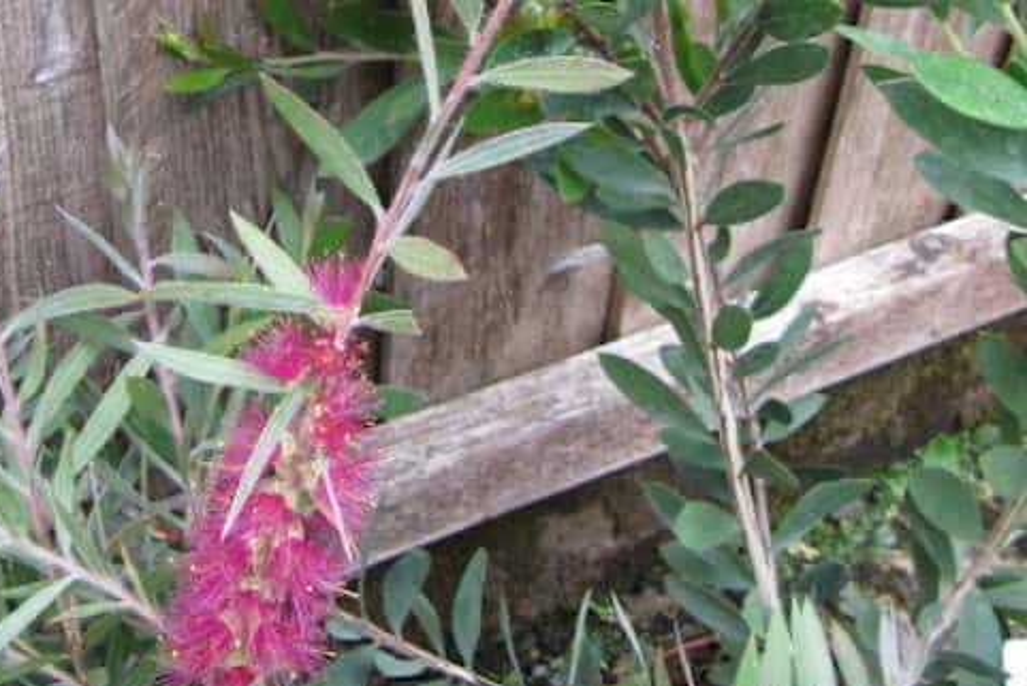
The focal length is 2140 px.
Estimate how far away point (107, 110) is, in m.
0.743
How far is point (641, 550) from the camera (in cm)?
109.0
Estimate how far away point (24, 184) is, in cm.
74.6
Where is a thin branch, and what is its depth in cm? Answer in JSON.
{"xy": [727, 398], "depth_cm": 74.8}
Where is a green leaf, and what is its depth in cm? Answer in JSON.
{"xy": [238, 295], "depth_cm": 51.8}
